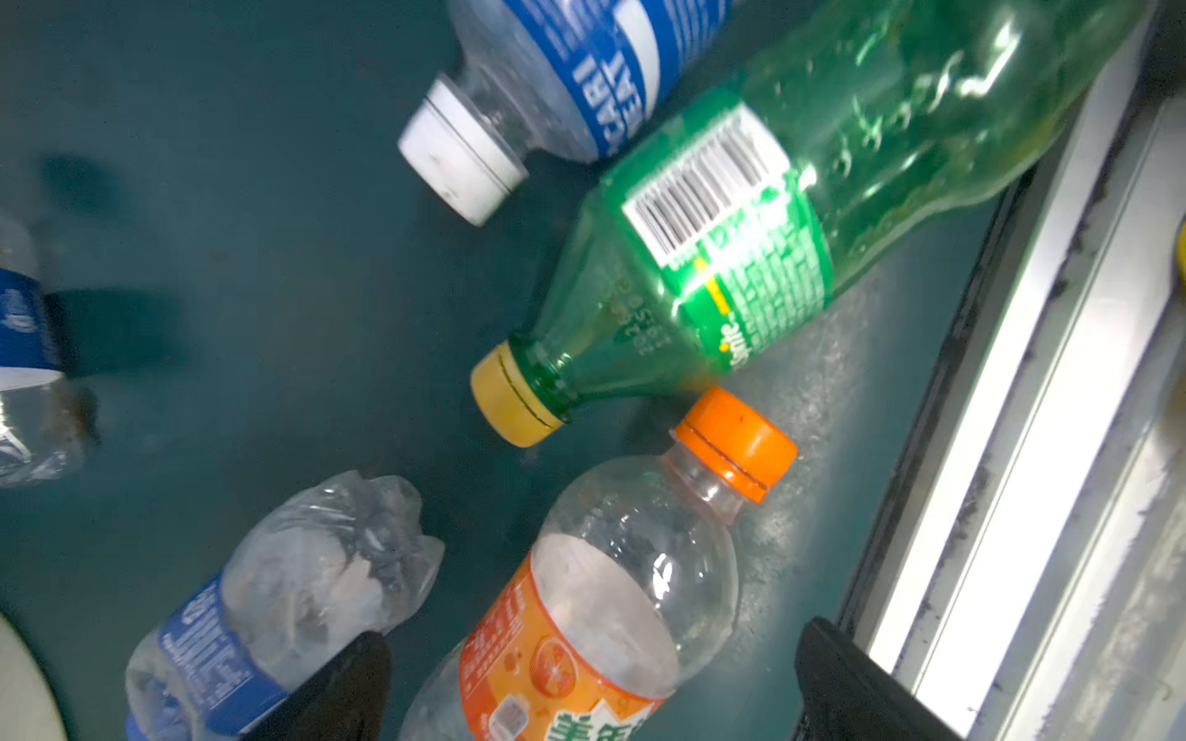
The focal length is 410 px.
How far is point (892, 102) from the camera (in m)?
0.09
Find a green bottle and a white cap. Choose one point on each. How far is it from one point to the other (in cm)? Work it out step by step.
Green bottle: at (879, 121), depth ≈ 8.7 cm
White cap: at (459, 155), depth ≈ 11.5 cm
Offset across the image ≈ 9.7 cm
Depth offset = 11.5 - 8.7 = 2.8 cm
Distance = √(offset across the image² + depth offset²) = √(9.7² + 2.8²) = 10.1 cm
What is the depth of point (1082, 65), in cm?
8.6
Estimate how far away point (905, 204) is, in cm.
9.4
